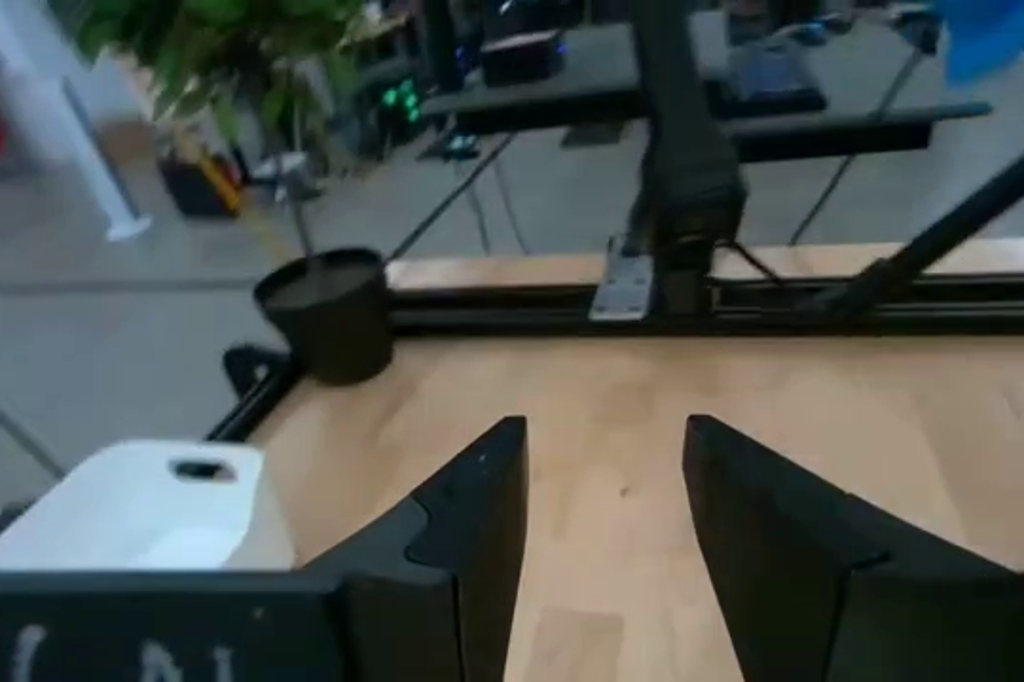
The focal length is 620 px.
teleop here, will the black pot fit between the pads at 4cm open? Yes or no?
No

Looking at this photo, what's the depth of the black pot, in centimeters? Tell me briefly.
It's roughly 53.2cm from the lens.

